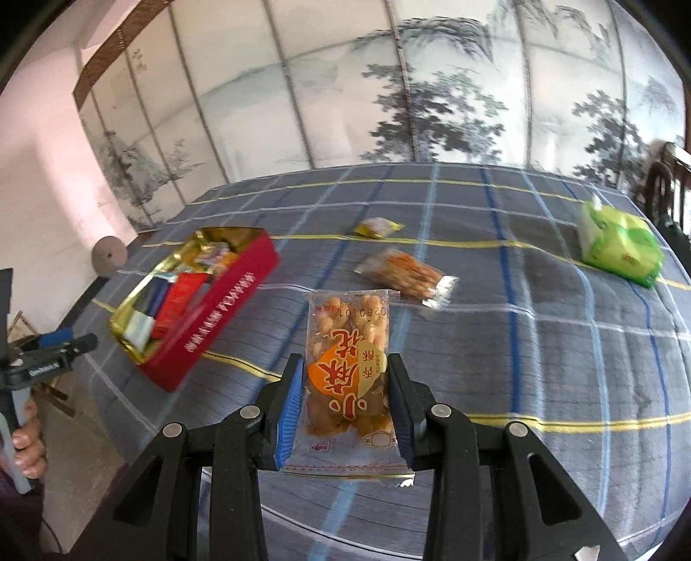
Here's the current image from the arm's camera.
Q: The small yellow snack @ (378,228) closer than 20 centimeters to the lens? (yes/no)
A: No.
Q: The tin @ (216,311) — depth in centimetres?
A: 27.2
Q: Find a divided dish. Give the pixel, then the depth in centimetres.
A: No divided dish in view.
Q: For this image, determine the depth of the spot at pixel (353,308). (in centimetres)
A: 12.7
